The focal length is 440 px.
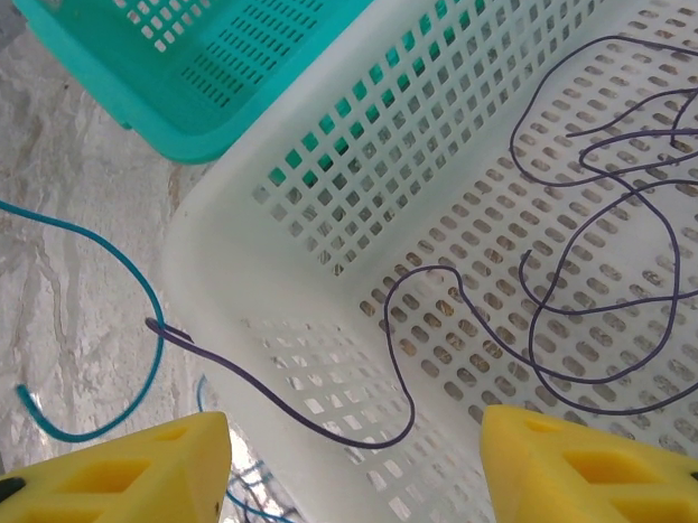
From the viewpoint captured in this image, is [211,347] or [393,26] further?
[393,26]

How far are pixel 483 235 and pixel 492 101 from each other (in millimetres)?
77

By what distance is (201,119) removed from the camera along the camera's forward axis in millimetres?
317

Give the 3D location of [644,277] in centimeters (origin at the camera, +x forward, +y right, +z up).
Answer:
(20.7, 14.2, -0.8)

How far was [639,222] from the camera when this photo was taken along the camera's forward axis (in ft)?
0.711

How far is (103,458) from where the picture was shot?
0.071m

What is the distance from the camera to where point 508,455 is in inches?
3.11

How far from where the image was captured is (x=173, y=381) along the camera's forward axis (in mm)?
273

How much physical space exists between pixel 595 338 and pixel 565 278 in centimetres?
3.2

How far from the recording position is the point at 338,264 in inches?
9.47

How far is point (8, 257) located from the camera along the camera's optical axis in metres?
0.361

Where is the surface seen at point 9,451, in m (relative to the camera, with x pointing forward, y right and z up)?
(0.292, -0.229, -0.128)

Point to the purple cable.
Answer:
[410, 414]

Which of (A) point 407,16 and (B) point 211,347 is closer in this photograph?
(B) point 211,347

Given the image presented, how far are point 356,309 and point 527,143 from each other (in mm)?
136

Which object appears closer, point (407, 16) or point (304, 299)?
point (407, 16)

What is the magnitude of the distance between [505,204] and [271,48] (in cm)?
22.6

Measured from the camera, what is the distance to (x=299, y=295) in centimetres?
21.4
